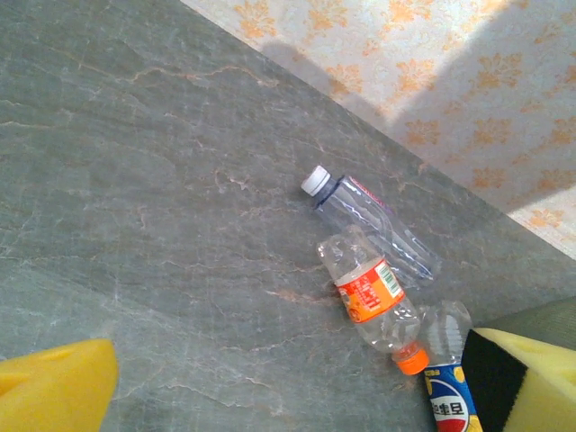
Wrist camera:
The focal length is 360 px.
Q: What's nearer the camera in this picture, the point at 504,107 or the white cap seen at 316,181?
A: white cap seen at 316,181
Q: Give me the depth of the point at 384,179. In centimetres, please. Number only.
A: 49.8
Q: Q: distance between the point at 283,254 and the white cap seen at 316,181, in centimetres? Number only.
A: 8.5
Q: What's nearer the camera in this picture, the point at 17,346 or the point at 291,26?
A: point at 17,346
Q: How much deeper does the point at 283,254 sit in the image than the point at 198,362, in centimetres? Number only.
A: 8.2
